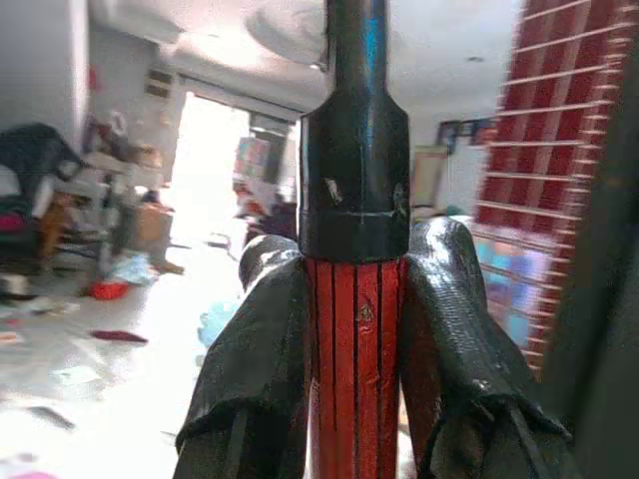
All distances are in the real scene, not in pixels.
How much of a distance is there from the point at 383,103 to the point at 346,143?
10 millimetres

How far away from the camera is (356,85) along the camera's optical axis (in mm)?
72

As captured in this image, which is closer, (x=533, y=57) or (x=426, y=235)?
(x=426, y=235)

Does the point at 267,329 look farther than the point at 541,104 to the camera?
No

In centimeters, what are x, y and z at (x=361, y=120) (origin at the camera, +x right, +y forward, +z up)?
(0.7, 7.2, 2.1)

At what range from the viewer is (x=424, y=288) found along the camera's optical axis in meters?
0.07

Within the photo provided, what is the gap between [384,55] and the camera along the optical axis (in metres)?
0.08

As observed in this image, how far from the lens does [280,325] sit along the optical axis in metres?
0.07

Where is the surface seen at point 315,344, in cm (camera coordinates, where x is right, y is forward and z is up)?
(-0.2, 8.3, -2.2)

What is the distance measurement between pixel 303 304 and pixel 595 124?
65.2cm

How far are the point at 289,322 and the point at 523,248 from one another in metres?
0.62

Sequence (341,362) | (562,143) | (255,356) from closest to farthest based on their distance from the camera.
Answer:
(255,356)
(341,362)
(562,143)

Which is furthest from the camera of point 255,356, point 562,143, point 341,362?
point 562,143

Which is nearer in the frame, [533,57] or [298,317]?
[298,317]

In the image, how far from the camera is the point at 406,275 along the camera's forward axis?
8.1cm

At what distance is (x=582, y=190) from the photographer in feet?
1.88

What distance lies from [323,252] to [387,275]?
0.043ft

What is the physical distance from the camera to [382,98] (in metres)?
0.07

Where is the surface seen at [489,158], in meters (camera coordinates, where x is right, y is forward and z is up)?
(0.285, 0.695, 0.137)

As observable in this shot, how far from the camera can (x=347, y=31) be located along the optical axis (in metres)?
0.07

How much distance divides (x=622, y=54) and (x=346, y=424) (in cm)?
68.6

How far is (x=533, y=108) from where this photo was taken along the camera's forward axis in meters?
0.64

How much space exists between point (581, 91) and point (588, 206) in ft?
0.56
